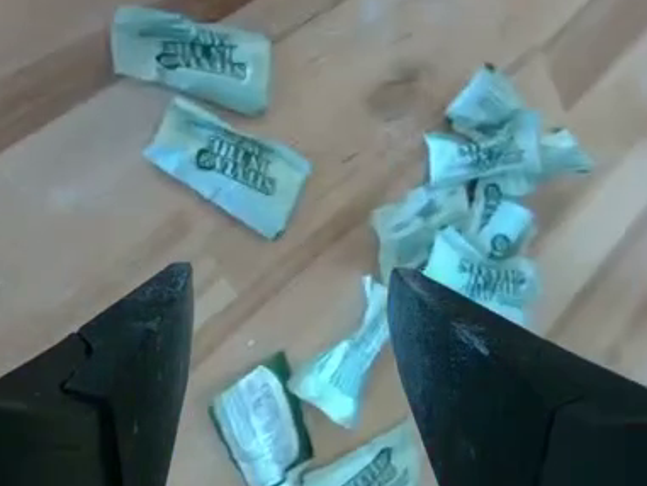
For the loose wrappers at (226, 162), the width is 2.8 cm.
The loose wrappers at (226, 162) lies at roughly 19.8 cm from the camera.
